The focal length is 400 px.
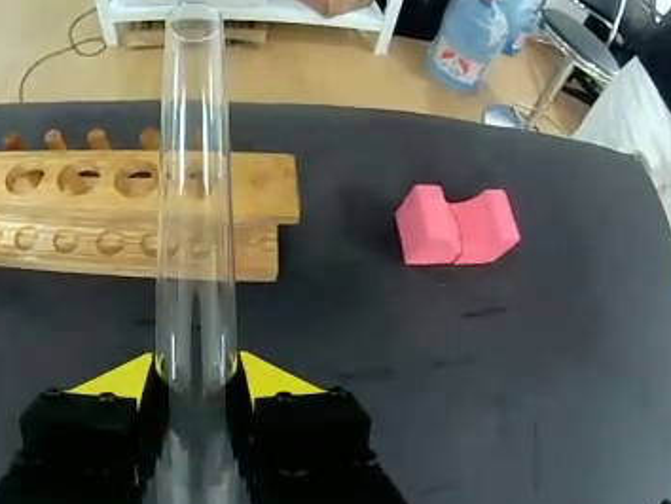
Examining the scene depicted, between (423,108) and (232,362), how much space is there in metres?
1.566

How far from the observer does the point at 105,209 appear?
0.511 feet

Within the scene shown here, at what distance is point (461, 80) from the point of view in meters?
1.541

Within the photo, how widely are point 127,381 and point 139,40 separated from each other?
64.78 inches

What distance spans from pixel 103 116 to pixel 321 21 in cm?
135.7

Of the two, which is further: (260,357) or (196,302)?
(260,357)

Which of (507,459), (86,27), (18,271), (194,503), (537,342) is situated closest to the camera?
(194,503)

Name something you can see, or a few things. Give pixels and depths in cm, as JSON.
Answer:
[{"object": "test tube", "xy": [194, 207], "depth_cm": 9.5}, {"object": "rack", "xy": [91, 207], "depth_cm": 15.4}, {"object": "pink block", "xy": [465, 220], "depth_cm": 28.6}]

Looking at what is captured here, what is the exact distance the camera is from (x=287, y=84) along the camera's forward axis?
1375 millimetres

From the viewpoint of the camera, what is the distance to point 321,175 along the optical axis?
11.72 inches

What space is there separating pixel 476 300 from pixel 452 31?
1.494 m

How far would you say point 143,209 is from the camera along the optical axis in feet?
0.528

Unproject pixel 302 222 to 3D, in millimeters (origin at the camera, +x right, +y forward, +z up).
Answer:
(-23, 276, 20)

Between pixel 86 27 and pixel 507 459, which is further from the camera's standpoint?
pixel 86 27

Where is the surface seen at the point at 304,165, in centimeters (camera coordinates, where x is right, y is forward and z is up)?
(-2.3, 29.7, 6.5)

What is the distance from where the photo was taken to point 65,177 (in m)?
0.158

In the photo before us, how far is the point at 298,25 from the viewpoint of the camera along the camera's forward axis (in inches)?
60.83

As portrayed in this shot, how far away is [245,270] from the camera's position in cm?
23.9
